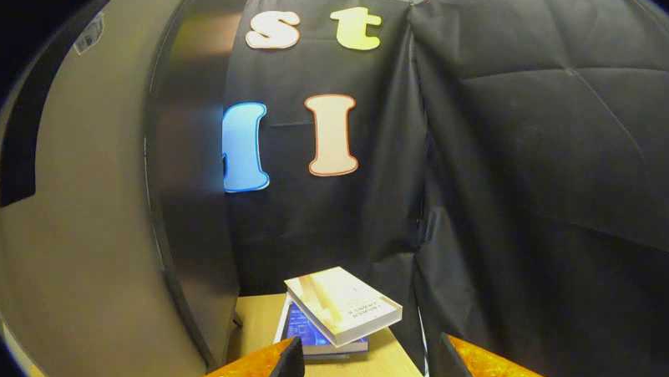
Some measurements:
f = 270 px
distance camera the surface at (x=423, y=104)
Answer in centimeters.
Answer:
83.7
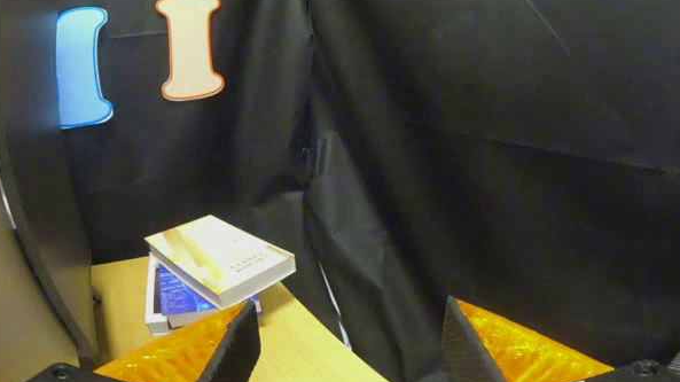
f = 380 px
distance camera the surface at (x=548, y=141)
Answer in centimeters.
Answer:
48.8
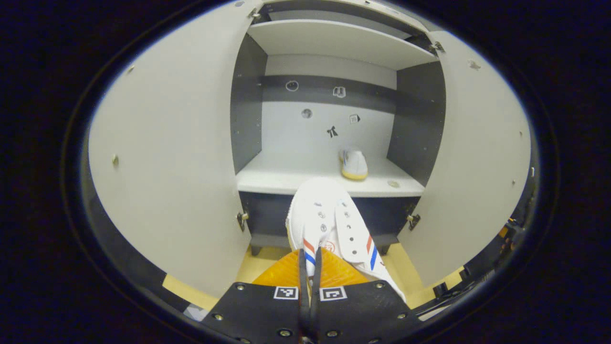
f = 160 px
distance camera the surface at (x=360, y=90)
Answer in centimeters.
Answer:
39.6
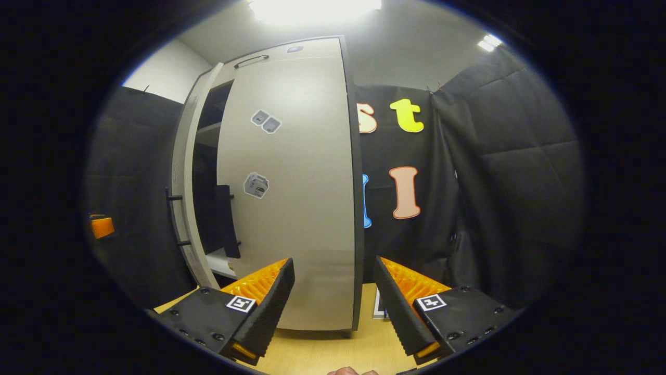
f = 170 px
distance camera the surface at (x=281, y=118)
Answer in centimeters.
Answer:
26.7
